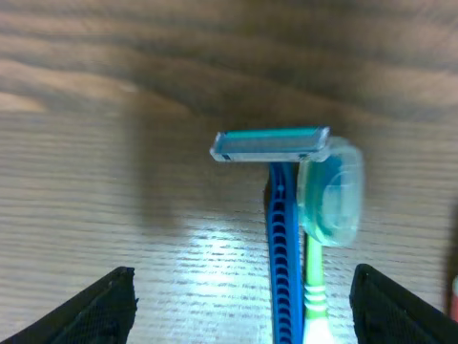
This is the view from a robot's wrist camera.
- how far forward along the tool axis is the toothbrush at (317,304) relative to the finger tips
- 0.023 m.
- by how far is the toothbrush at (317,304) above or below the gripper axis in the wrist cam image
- 0.036 m down.
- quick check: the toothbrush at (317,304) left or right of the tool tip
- Right.
